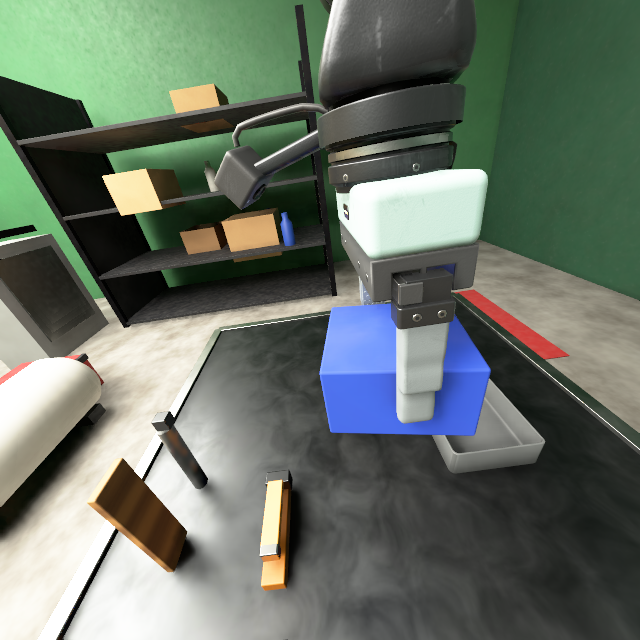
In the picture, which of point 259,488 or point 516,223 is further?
point 516,223

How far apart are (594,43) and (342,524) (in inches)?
151.70

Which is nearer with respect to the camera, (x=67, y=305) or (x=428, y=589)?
(x=428, y=589)

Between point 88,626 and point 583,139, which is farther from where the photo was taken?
point 583,139

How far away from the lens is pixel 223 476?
43.3 centimetres

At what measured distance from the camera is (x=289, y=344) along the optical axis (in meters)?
0.744

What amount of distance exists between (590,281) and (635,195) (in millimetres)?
753

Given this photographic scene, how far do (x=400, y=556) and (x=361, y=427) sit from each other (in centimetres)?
25.8

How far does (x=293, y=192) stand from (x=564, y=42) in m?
2.970

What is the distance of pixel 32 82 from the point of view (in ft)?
9.410

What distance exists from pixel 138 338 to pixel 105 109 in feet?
8.953

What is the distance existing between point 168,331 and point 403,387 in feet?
10.360

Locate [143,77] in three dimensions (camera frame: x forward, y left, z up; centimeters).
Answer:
(289.4, 198.1, 272.2)

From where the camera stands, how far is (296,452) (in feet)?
1.483

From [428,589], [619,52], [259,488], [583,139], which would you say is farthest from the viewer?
[583,139]

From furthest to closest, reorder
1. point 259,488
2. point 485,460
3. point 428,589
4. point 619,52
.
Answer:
point 619,52 > point 259,488 > point 485,460 > point 428,589

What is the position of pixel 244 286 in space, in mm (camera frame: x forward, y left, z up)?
(3509, 1028, 456)

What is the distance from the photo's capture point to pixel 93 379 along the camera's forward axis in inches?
67.79

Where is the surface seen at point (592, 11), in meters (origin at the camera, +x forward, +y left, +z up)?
(2.119, -2.240, 2.536)

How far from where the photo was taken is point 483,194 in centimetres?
9.8

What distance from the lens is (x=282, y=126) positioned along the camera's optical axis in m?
3.177

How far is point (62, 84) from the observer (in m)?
2.889

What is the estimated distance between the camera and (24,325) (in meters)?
2.317
